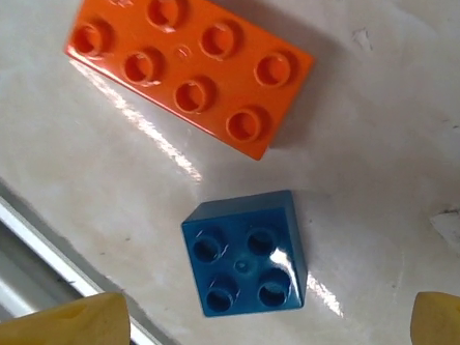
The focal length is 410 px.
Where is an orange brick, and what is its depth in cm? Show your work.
Location: (229, 77)
Edge pixels: (154, 102), (210, 3)
Size in pixels = √((210 − 154)² + (102 − 3)²) = 114 px
Actual size ≈ 3.0 cm
Depth = focal length × actual size ÷ size in pixels = 410 × 3.0 ÷ 114 = 10.8 cm
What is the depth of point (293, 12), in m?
0.120
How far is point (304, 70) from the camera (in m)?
0.105
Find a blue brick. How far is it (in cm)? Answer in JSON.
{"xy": [242, 239], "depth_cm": 11.8}
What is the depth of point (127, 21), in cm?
10.9
